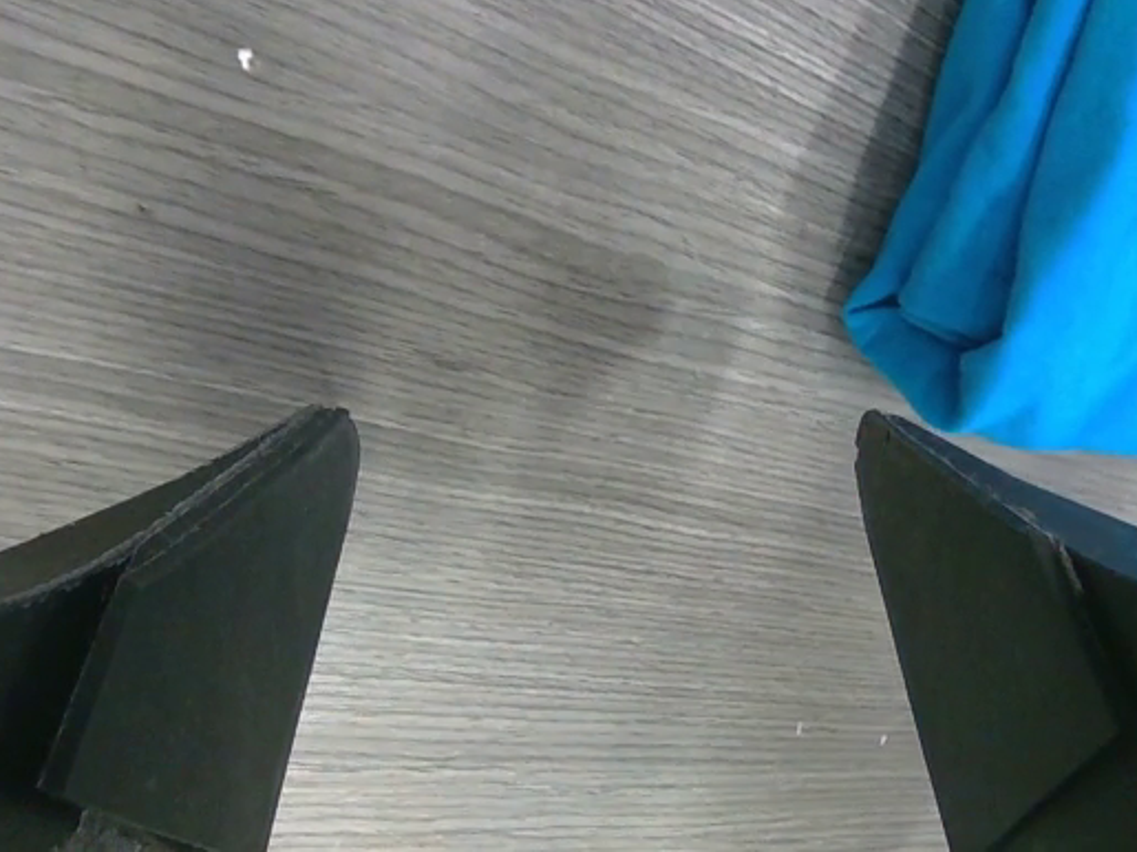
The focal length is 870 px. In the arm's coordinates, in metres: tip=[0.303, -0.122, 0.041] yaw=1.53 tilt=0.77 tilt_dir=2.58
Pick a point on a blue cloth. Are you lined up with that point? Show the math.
Blue cloth: pixel (1100, 272)
Going straight down, the gripper lands at: (545, 389)
Gap right in the image ≈ 0.093 m
Gap up in the image ≈ 0.025 m
Image right, in the arm's axes = (cos(yaw), sin(yaw)) = (cos(1.53), sin(1.53)) = (0.041, 0.999)
Image up, in the arm's axes = (-sin(yaw), cos(yaw)) = (-0.999, 0.041)
Move = gap right × image right + gap up × image up = 0.093 × (0.041, 0.999) + 0.025 × (-0.999, 0.041) = (-0.021, 0.094) m
Goal = tip + move = (0.303, -0.122) + (-0.021, 0.094) = (0.282, -0.028) m
Distance to move = √((-0.021)² + 0.094²) = 0.096 m
Lined up (within 0.02 m)? 0.096 ≥ 0.02, so no
